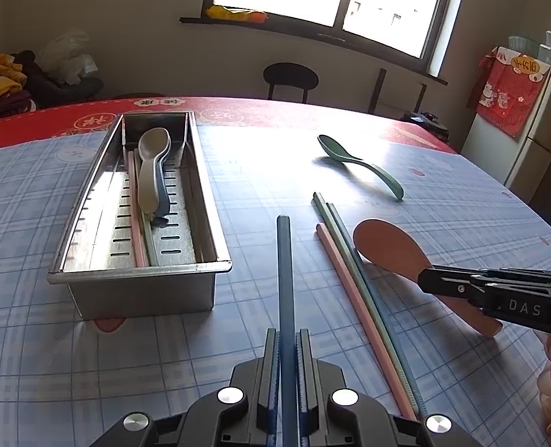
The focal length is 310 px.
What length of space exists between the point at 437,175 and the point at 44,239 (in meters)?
0.547

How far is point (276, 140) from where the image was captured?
43.4 centimetres

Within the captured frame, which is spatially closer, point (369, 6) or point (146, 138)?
point (146, 138)

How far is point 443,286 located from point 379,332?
60 millimetres

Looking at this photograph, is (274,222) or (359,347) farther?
(274,222)

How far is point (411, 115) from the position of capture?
141.6 centimetres

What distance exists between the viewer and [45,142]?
337mm

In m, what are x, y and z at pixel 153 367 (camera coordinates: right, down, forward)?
(-0.063, 0.072, 0.135)

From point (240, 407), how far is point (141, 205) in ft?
0.640

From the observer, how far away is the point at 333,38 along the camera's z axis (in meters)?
1.270

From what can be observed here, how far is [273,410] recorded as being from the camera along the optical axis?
71 millimetres

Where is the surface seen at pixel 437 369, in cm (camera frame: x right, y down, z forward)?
(10.4, 9.1, 16.0)

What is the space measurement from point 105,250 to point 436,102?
80.04 inches

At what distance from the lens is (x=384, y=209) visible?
322mm

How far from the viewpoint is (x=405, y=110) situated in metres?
1.646

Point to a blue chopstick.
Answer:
(284, 276)

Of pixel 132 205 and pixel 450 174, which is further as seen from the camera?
pixel 450 174

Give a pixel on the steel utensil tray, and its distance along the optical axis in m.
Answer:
[139,271], 0.136 m

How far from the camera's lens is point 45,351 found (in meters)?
0.123
